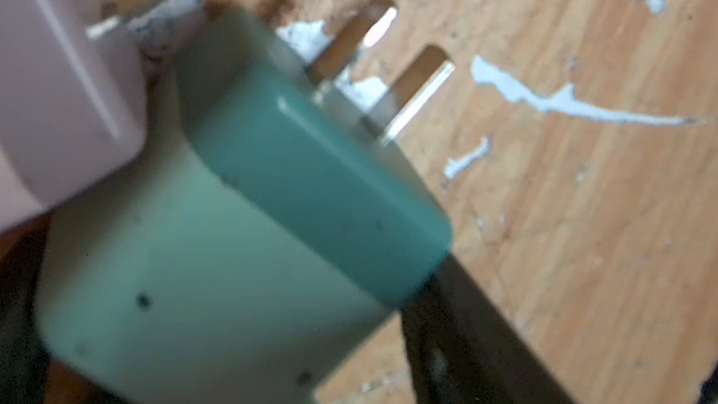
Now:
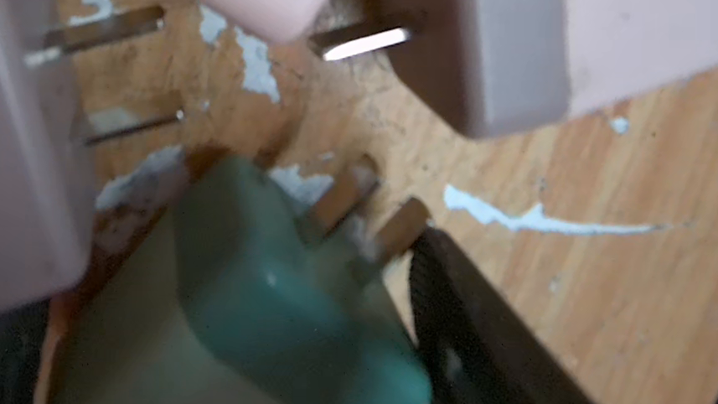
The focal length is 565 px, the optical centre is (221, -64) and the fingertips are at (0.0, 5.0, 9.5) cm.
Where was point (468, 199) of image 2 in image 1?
[496, 73]
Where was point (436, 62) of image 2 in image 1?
out of view
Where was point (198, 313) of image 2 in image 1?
[203, 139]
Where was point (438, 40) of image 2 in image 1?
out of view
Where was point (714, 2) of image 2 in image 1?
out of view
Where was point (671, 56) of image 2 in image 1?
out of view
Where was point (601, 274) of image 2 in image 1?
[629, 168]
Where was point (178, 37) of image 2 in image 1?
out of view
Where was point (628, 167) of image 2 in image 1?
[662, 52]
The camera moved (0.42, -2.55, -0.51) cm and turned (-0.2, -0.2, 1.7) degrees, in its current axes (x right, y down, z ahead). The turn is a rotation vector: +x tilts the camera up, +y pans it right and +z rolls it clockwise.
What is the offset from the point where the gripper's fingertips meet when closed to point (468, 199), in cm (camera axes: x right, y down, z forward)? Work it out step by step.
In image 1: (496, 73)
Lens distortion: small
Without the rotation = (496, 73) rotated by (0.2, 0.2, -1.7) degrees = (502, 63)
Parallax in y = 63 - 199 = -136 px
Pixels from centre = 63 - (-64) = 127 px
Depth = (focal length * move down - pixels from centre * move ahead) / parallax = (565 * (-2.55) - 127 * (-0.51)) / (-136) = (-1440.75 - (-64.77)) / (-136) = -1375.98 / (-136) = 10.1 cm
Right of the camera: about 4.4 cm
Down from the camera: about 4.4 cm
Offset = (right, down, depth) - fingertips = (4.4, 4.4, 10.1) - (0.0, 5.0, 9.5) = (4.4, -0.6, 0.6) cm
Between the fingers? maybe
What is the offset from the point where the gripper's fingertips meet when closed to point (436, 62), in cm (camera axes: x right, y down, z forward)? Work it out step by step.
In image 1: out of view, so can't triangulate
Depth by eye: about 7.8 cm
Right of the camera = (x - centre x) * depth / focal length = (436 - 221) * 7.8 / 565 = 3.0 cm
Down from the camera = (y - centre y) * depth / focal length = (62 - (-64)) * 7.8 / 565 = 1.7 cm
Offset = (right, down, depth) - fingertips = (3.0, 1.7, 7.8) - (0.0, 5.0, 9.5) = (3.0, -3.3, -1.7) cm
Between the fingers? no
